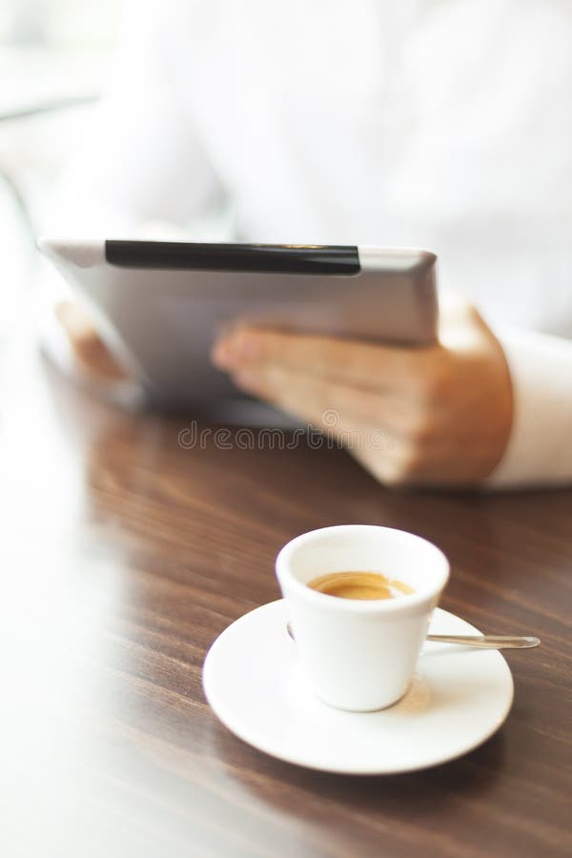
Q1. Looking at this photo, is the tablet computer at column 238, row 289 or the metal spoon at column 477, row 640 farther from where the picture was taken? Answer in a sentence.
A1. My answer is the tablet computer.

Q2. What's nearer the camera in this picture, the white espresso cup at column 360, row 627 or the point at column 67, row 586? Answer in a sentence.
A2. The white espresso cup at column 360, row 627 is nearer.

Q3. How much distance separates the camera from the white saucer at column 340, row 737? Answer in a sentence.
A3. It's 45.0 centimeters away.

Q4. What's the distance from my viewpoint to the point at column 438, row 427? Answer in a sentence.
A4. I'd estimate 68.4 centimeters.

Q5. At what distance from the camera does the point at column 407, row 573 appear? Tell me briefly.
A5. Roughly 49.2 centimeters.

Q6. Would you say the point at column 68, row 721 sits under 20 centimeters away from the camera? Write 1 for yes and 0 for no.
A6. 0

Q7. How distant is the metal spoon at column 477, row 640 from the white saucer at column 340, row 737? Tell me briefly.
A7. Close to 7.8 centimeters.

